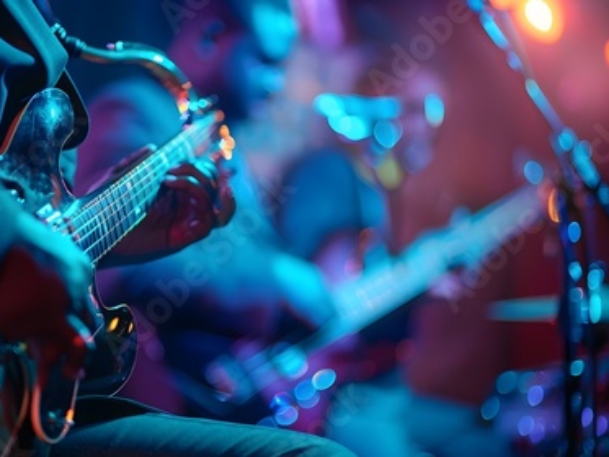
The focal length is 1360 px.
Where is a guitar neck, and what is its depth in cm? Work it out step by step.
Pixel: (426, 265)
Edges: (304, 345), (539, 198)
Size in pixels = √((539 − 304)² + (345 − 198)²) = 277 px
Actual size ≈ 62.9 cm
Distance from the camera = focal length × actual size ÷ size in pixels = 1360 × 62.9 ÷ 277 = 308.8 cm
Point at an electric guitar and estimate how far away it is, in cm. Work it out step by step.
Pixel: (356, 309)
Edges: (222, 413), (542, 188)
Size in pixels = √((542 − 222)² + (413 − 188)²) = 391 px
Actual size ≈ 83.8 cm
Distance from the camera = focal length × actual size ÷ size in pixels = 1360 × 83.8 ÷ 391 = 291.5 cm
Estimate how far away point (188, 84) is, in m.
2.755
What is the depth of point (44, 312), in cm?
236.8
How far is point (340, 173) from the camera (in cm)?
298.7
